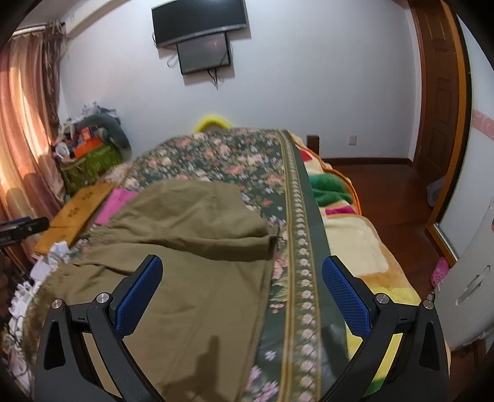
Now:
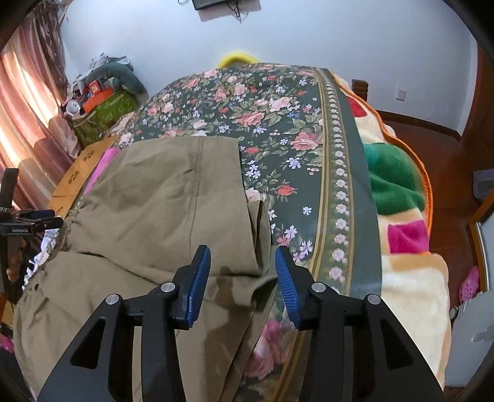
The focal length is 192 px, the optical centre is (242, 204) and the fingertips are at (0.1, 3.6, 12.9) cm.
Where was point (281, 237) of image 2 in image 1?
[269, 221]
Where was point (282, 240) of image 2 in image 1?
[269, 222]
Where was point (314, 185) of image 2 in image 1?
[282, 198]
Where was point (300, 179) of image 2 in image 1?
[274, 197]
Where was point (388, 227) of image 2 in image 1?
[325, 209]
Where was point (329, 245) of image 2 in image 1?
[294, 218]
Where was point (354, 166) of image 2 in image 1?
[303, 187]
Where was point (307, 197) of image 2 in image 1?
[279, 203]
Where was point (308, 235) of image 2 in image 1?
[282, 217]
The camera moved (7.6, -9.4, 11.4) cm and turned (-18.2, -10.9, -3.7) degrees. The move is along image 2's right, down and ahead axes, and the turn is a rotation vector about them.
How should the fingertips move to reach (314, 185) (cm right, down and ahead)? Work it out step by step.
Match in image 1: (282, 198)
Lens distortion: small
Without the rotation = (282, 198) rotated by (18.2, 10.9, 3.7) degrees = (329, 136)
Disparity in y = 136 − 185 = -49 px
Pixels from centre = 136 − 204 = -68 px
Depth = (focal length × move down − pixels from centre × move ahead) / disparity = (192 × (-9.4) − (-68) × 11.4) / (-49) = (-1804.8 − (-775.2)) / (-49) = -1029.6 / (-49) = 21.0 cm
Right of the camera ≈ 8.4 cm
Down from the camera ≈ -2.2 cm
Offset = (right, down, depth) − fingertips = (8.4, -2.2, 21.0) − (0.1, 3.6, 12.9) = (8.3, -5.8, 8.1) cm
Between the fingers? no
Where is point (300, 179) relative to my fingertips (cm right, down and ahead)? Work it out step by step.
Match in image 1: (274, 197)
Lens distortion: small
Without the rotation = (274, 197) rotated by (18.2, 10.9, 3.7) degrees = (320, 134)
Disparity in y = 134 − 179 = -45 px
Pixels from centre = 134 − 204 = -70 px
Depth = (focal length × move down − pixels from centre × move ahead) / disparity = (192 × (-9.4) − (-70) × 11.4) / (-45) = (-1804.8 − (-798)) / (-45) = -1006.8 / (-45) = 22.4 cm
Right of the camera ≈ 7.2 cm
Down from the camera ≈ -3.1 cm
Offset = (right, down, depth) − fingertips = (7.2, -3.1, 22.4) − (0.1, 3.6, 12.9) = (7.1, -6.7, 9.5) cm
Between the fingers? no
